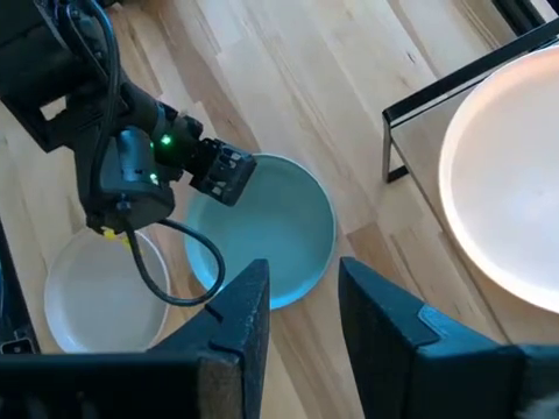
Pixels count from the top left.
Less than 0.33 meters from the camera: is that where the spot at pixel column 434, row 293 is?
no

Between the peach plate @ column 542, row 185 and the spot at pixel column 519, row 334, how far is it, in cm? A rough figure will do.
11 centimeters

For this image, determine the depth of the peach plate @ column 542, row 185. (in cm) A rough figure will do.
28 centimeters

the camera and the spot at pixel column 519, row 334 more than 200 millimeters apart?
yes

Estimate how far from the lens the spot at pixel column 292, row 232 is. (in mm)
459 millimeters

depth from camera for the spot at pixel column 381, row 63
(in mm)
464 millimeters

